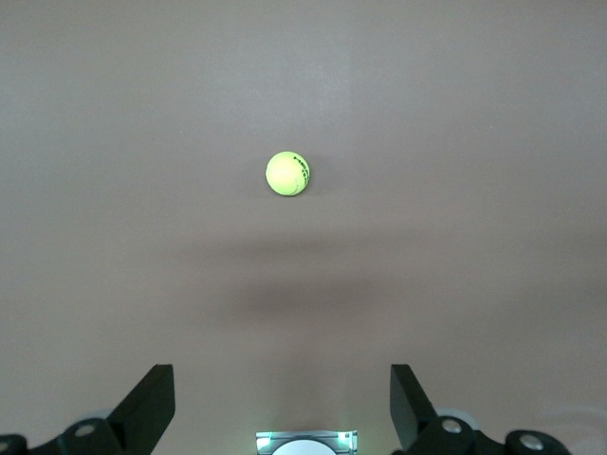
Right now, the ball is 39.9 cm from the gripper tips.
